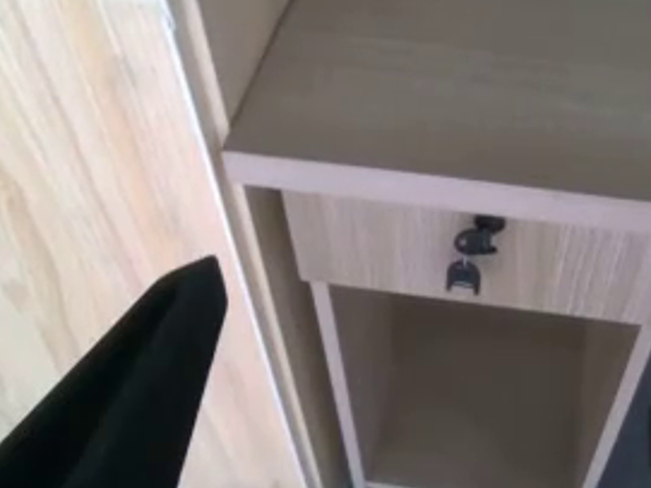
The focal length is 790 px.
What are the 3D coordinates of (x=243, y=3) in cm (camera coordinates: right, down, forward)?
(-5.1, -15.6, 54.8)

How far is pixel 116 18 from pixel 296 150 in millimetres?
136

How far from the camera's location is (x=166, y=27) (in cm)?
46.4

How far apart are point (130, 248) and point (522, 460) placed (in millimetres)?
630

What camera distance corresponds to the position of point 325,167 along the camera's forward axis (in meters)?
0.536

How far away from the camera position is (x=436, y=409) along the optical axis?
3.528ft

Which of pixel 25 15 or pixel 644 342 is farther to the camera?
pixel 644 342

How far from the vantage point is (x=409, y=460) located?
103.1cm

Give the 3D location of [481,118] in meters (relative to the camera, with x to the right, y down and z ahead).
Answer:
(0.111, -0.087, 0.556)

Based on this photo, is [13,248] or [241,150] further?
[13,248]

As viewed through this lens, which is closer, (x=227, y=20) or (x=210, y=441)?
(x=227, y=20)

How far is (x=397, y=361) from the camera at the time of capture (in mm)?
1129

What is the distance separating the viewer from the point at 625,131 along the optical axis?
54.1cm

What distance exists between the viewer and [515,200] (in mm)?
517

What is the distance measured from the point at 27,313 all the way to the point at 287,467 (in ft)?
1.087

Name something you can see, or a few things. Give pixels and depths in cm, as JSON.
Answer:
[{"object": "drawer", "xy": [491, 248], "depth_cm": 54.6}]

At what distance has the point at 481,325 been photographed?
1162mm

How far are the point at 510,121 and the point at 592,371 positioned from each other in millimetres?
458
